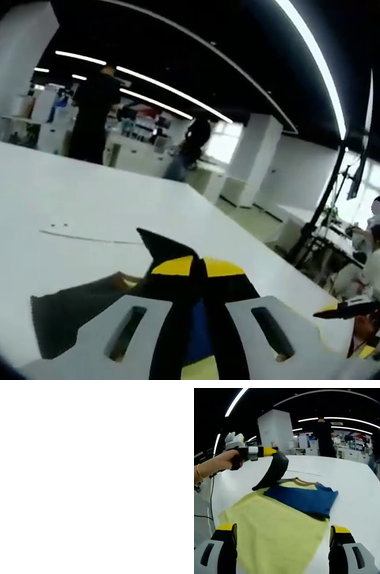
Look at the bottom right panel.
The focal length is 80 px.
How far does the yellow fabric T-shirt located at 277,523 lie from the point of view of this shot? The yellow fabric T-shirt located at 277,523 appears at a camera distance of 21.6 cm.
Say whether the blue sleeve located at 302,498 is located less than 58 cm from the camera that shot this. yes
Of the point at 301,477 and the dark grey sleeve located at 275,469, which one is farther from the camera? Of the dark grey sleeve located at 275,469 and the point at 301,477, the more distant from the viewpoint is the point at 301,477.
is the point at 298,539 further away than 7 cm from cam yes
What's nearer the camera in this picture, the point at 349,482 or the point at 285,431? The point at 349,482 and the point at 285,431 differ in depth, and the closer of them is the point at 349,482.
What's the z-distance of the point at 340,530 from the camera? The camera is separated from the point at 340,530 by 7.1 cm.
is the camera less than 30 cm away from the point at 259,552 yes
